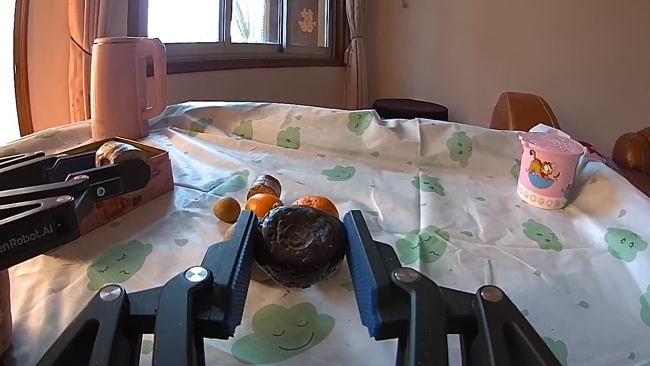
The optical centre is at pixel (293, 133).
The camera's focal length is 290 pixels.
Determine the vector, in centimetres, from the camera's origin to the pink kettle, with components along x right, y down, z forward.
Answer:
(-34.7, -15.9, 49.4)
